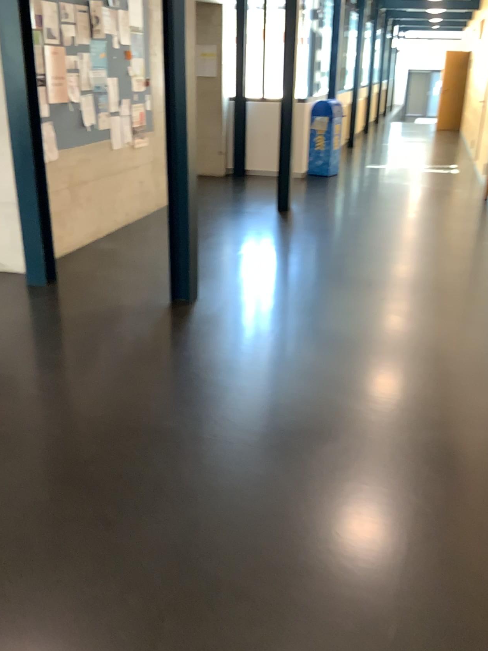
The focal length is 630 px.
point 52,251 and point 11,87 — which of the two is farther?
point 52,251

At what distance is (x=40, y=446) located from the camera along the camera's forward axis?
2.67 metres

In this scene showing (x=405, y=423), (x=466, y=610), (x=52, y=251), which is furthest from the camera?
(x=52, y=251)

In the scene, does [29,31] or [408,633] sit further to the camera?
[29,31]

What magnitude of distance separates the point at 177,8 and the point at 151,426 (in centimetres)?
253

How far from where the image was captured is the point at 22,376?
3.26 meters

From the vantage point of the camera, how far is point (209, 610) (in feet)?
6.24

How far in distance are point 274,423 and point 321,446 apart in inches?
10.7

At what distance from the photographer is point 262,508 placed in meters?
2.34

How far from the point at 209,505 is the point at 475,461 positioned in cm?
114

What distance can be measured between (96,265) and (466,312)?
2.80m

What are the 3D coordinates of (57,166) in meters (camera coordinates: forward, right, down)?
(4.81, -1.44, -1.23)

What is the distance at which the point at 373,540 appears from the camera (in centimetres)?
219

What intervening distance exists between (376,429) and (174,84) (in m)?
2.46

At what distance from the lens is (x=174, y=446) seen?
2706 mm

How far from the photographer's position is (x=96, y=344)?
365 centimetres

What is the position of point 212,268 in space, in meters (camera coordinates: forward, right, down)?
(4.96, -0.25, -0.45)

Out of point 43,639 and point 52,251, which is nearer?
point 43,639

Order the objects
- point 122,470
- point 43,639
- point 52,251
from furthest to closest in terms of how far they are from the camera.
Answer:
1. point 52,251
2. point 122,470
3. point 43,639

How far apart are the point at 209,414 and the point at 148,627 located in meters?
1.22

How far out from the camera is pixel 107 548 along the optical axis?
6.97ft

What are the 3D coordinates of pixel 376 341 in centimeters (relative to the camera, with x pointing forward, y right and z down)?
(377, 80, 10)

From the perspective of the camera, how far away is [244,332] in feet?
12.7
